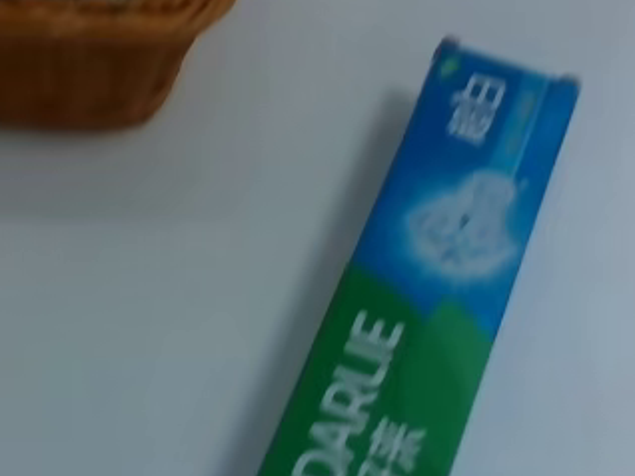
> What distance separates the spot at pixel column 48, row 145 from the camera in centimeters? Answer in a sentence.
In this image, the depth of the spot at pixel column 48, row 145 is roughly 48.7 cm.
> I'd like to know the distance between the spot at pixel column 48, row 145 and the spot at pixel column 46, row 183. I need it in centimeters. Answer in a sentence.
Measured point to point, the spot at pixel column 48, row 145 and the spot at pixel column 46, row 183 are 1.9 cm apart.
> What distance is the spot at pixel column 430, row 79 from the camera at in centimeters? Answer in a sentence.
The range from the camera to the spot at pixel column 430, row 79 is 46.1 cm.
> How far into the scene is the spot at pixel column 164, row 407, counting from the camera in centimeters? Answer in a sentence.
The z-distance from the camera to the spot at pixel column 164, row 407 is 41.8 cm.
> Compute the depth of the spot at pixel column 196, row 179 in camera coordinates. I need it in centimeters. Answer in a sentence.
From the viewpoint of this photo, the spot at pixel column 196, row 179 is 48.2 cm away.
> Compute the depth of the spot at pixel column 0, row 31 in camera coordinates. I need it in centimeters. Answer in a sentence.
The spot at pixel column 0, row 31 appears at a camera distance of 40.1 cm.
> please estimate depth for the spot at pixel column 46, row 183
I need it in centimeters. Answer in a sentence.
From the viewpoint of this photo, the spot at pixel column 46, row 183 is 47.6 cm away.
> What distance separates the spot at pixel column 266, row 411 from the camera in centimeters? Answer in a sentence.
In camera coordinates, the spot at pixel column 266, row 411 has a depth of 42.0 cm.
